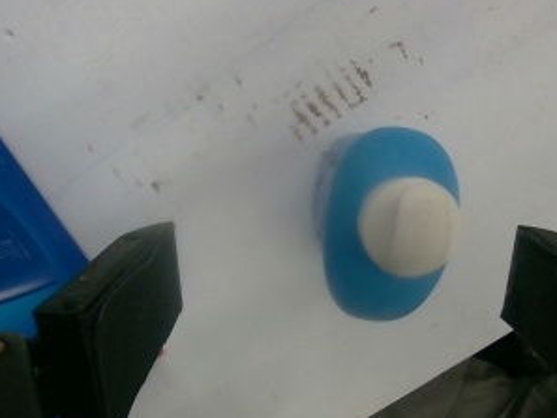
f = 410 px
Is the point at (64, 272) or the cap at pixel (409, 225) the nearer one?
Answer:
Closer: the cap at pixel (409, 225)
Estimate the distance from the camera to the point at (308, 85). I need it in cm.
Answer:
Depth: 31.0 cm.
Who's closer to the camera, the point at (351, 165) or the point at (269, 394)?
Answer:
The point at (351, 165), I think.
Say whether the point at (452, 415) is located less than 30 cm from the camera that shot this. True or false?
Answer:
false
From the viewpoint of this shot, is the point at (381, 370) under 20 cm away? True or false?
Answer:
false
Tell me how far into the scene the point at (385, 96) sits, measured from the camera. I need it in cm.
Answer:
That's 30.7 cm.
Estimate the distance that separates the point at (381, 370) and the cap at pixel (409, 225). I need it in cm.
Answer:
~25.2 cm
